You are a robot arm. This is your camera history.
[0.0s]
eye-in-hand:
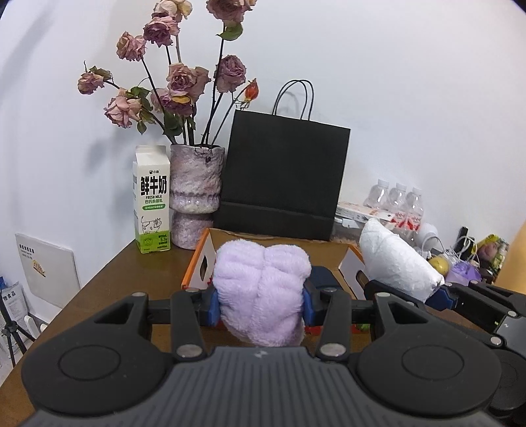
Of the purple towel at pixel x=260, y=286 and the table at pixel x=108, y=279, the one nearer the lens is the purple towel.
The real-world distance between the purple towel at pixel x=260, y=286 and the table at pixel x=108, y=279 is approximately 40 cm.
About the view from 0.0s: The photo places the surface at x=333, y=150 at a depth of 49 cm.
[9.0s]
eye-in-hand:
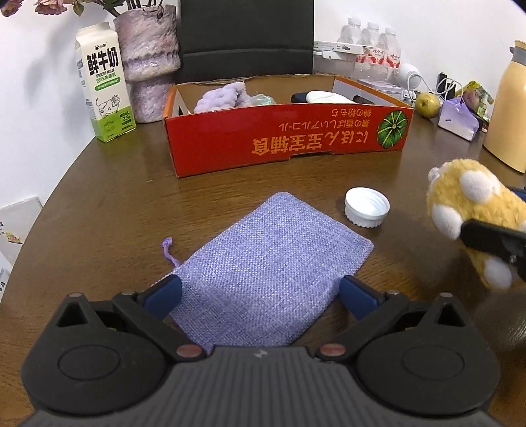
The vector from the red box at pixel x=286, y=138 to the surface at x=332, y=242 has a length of 14 cm.
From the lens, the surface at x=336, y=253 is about 17 cm away.
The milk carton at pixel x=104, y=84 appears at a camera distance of 32 cm.
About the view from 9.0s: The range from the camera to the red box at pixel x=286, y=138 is 26 cm.
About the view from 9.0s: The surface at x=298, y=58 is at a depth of 41 cm.
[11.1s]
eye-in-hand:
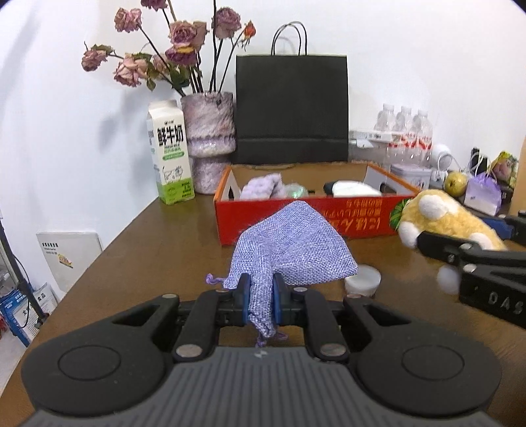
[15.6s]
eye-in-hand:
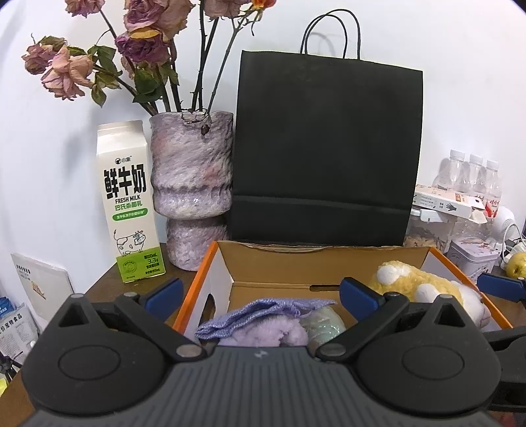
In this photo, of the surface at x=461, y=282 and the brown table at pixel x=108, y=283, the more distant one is the brown table at pixel x=108, y=283.
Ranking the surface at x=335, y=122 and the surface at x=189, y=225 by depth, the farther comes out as the surface at x=189, y=225.
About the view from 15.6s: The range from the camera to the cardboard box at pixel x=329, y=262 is 33 cm.
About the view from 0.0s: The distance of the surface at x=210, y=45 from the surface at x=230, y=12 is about 31 cm.
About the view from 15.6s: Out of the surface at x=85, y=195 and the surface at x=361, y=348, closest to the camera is the surface at x=361, y=348.
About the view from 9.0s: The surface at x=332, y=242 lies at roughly 18 cm from the camera.
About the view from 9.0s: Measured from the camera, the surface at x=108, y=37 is 27 cm away.
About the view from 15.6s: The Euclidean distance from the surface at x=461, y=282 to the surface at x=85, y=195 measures 74 cm.
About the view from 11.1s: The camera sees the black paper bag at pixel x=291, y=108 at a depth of 50 cm.
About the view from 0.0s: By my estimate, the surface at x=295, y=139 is 49 cm from the camera.
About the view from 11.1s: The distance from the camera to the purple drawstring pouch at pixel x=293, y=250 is 18 cm.
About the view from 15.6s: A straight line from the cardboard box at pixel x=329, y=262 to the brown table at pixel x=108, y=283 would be 34 cm long.
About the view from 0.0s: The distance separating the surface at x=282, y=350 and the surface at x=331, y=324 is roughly 2 cm.
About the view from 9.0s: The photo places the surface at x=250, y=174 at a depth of 26 cm.
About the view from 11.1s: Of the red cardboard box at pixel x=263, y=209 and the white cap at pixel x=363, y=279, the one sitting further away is the red cardboard box.
